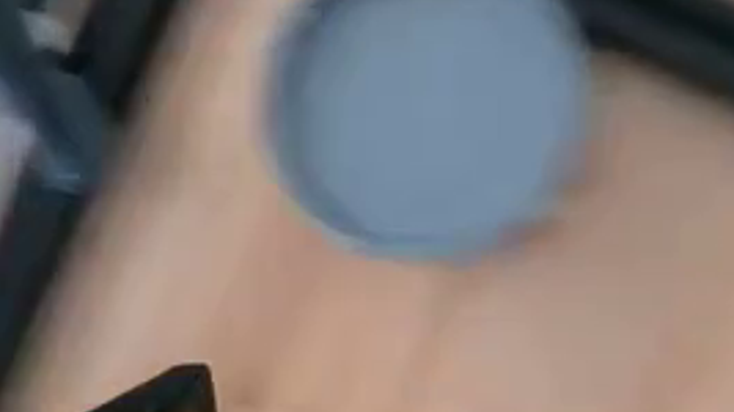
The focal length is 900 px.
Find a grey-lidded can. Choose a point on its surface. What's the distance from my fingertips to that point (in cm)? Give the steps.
Where the fingertips would meet: pixel (536, 397), depth: about 10.9 cm
Grey-lidded can: pixel (430, 92), depth: about 19.6 cm
Ahead = object depth - fingertip depth = 19.6 - 10.9 = 8.7 cm
Right of the fingertips: about -1.5 cm
Down from the fingertips: about -5.2 cm
Distance = sqrt(ahead^2 + right^2 + down^2) = sqrt(8.7^2 + (-1.5)^2 + (-5.2)^2) = 10.2 cm
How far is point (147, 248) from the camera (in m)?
0.27
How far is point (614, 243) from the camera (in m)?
0.24
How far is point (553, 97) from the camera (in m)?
0.19
